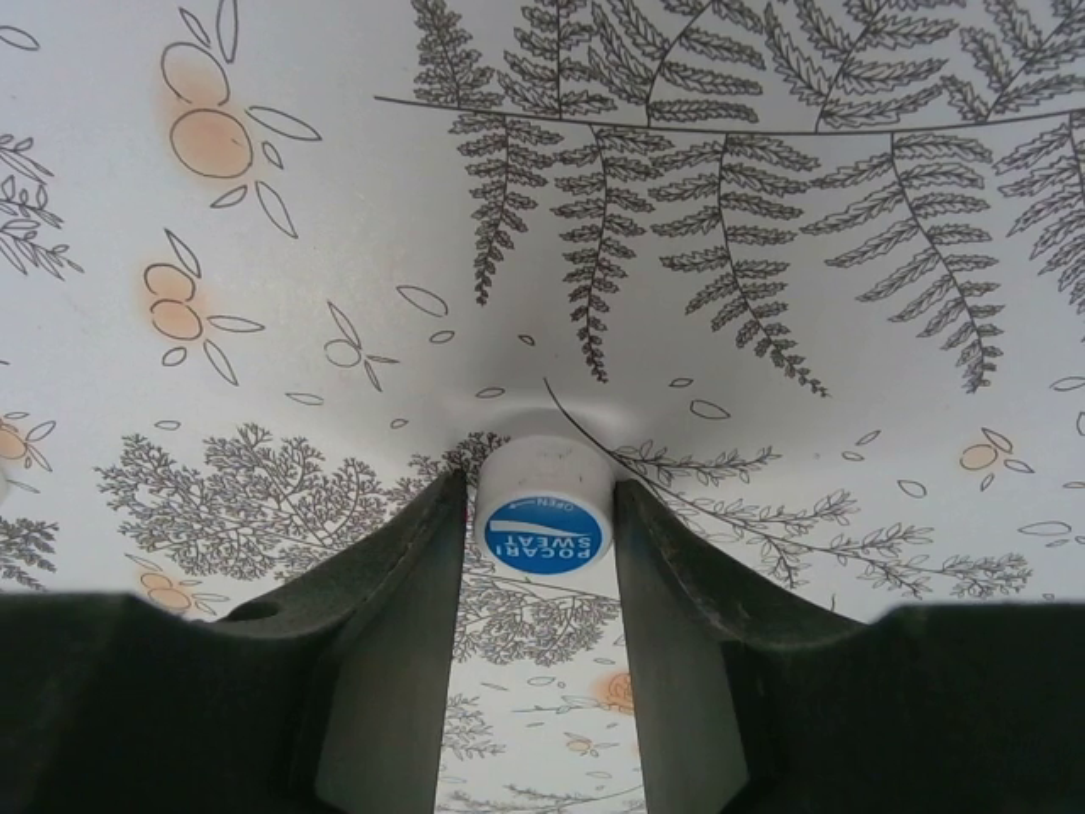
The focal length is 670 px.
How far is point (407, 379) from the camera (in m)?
0.132
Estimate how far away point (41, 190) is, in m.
0.111
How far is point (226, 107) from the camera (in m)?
0.101
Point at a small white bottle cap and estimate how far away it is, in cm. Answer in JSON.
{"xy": [545, 504], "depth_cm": 13.5}
